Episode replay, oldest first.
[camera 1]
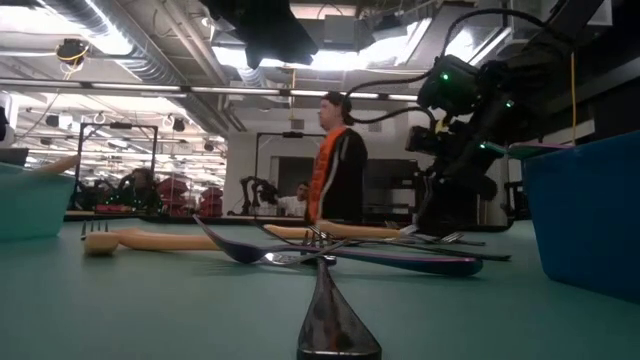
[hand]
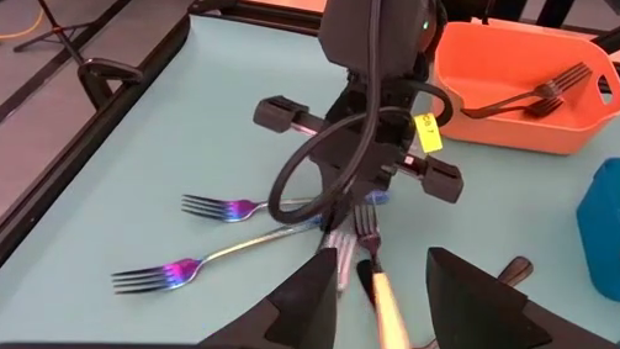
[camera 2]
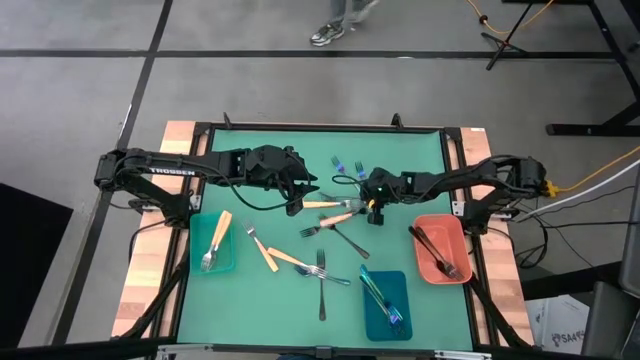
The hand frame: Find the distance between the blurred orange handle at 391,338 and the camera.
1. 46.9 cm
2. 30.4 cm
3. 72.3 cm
2. 30.4 cm
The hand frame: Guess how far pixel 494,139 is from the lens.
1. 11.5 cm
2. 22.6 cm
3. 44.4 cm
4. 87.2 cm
3. 44.4 cm
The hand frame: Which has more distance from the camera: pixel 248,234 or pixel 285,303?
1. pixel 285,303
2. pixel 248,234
2. pixel 248,234
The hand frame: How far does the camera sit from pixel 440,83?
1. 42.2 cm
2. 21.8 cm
1. 42.2 cm
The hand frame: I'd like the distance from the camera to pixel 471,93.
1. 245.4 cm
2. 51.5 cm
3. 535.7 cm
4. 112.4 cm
2. 51.5 cm
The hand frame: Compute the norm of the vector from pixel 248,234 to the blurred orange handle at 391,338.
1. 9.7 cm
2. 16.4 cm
2. 16.4 cm
